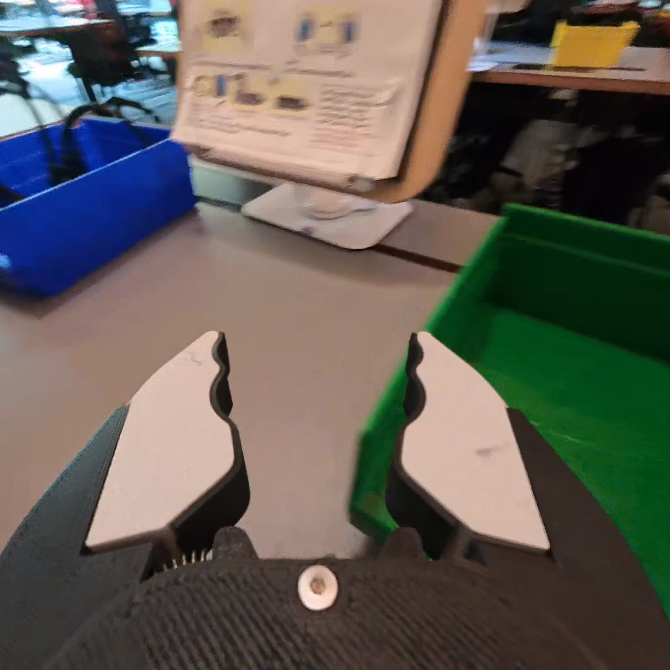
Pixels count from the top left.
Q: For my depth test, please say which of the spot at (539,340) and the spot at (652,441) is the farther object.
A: The spot at (539,340)
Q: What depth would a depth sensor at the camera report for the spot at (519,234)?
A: 32.8 centimetres
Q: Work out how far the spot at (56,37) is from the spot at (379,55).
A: 346.1 centimetres
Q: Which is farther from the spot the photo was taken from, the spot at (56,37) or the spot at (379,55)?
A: The spot at (56,37)
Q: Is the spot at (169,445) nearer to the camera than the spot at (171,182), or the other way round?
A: The spot at (169,445)
